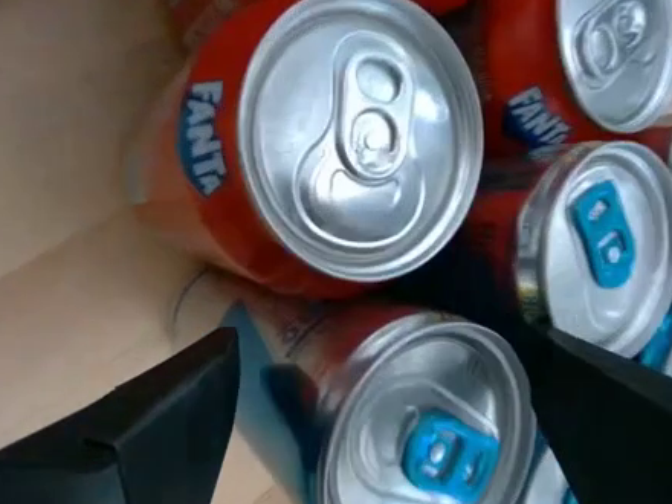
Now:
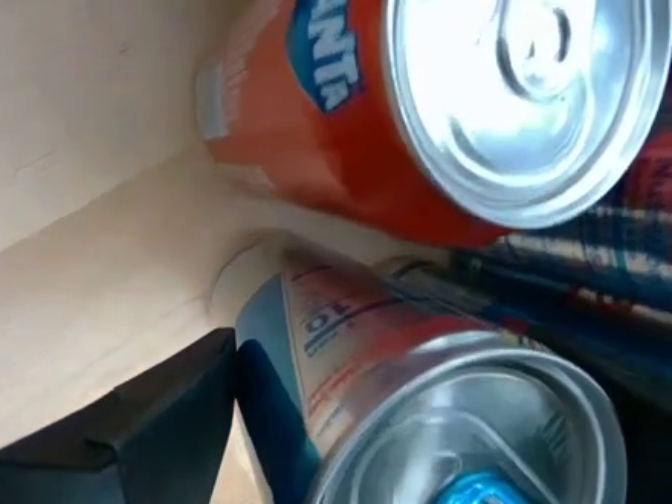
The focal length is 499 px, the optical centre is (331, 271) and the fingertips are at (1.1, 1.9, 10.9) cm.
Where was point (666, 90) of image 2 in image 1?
[484, 167]
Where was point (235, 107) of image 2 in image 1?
[149, 183]
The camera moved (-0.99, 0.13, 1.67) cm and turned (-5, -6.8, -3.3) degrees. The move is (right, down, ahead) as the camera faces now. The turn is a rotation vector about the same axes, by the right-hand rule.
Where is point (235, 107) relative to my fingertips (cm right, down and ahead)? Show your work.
Same point in image 1: (149, 183)
Lens distortion: small
With the camera's turn undone = (149, 183) rotated by (5, 6.8, 3.3) degrees = (217, 133)
Disparity in y = 133 - 107 = 26 px
Pixels from centre = 133 - 271 = -138 px
Depth = (focal length * move down - pixels from centre * move ahead) / disparity = (499 * 0.13 - (-138) * 1.67) / 26 = (64.87 - (-230.46)) / 26 = 295.33 / 26 = 11.4 cm
Right of the camera = (x - centre x) * depth / focal length = (235 - 331) * 11.4 / 499 = -2.2 cm
Down from the camera = (y - centre y) * depth / focal length = (107 - 271) * 11.4 / 499 = -3.7 cm
Offset = (right, down, depth) - fingertips = (-2.2, -3.7, 11.4) - (1.1, 1.9, 10.9) = (-3.3, -5.6, 0.5) cm
If I closed now, would that point be between the fingertips? no
